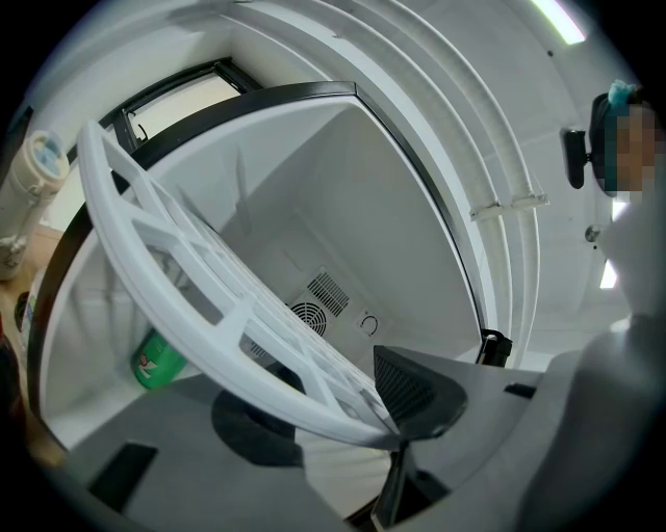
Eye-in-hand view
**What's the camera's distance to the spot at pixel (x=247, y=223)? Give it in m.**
0.176

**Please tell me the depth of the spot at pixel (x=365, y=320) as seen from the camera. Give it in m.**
0.329

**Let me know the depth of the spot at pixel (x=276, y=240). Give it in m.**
0.260

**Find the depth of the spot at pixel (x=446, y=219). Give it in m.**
0.131

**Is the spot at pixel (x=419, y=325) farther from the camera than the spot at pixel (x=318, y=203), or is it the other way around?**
spot at pixel (x=419, y=325)

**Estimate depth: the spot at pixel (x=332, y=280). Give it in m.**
0.301

